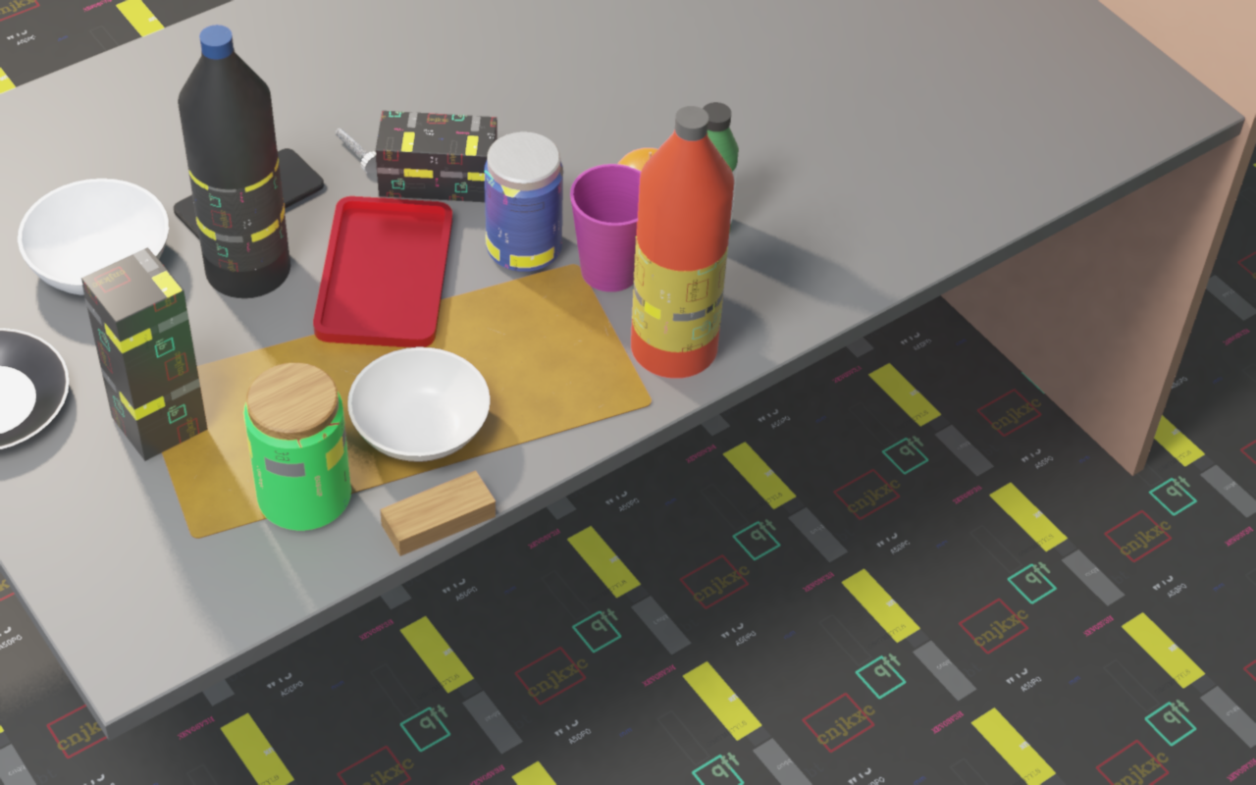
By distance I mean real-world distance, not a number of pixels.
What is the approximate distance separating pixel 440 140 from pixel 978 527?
986 millimetres

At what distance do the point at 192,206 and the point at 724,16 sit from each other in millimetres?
663

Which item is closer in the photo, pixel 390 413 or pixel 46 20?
pixel 390 413

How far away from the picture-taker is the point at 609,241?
86.87 inches

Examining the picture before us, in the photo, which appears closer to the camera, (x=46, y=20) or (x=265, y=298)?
(x=265, y=298)

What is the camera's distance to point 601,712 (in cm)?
270.2

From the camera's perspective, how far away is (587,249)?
87.92 inches

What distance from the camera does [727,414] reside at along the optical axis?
3.02 metres

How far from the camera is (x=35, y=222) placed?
7.433ft

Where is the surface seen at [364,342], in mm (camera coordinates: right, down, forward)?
(-263, -50, 2216)

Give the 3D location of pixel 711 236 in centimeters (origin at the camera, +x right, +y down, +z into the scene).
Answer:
(7.8, -14.5, 206.4)

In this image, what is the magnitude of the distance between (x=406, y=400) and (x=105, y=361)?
292 millimetres

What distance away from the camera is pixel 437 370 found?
2.17 meters

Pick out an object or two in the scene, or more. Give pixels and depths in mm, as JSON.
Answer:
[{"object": "jar", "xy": [297, 446], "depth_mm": 1968}, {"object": "bowl", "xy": [418, 403], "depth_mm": 2166}]

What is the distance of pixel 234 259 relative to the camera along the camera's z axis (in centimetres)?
221.2

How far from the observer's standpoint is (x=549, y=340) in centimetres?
223.1

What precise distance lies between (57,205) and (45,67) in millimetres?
1213

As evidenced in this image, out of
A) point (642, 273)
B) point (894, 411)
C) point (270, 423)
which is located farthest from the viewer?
point (894, 411)
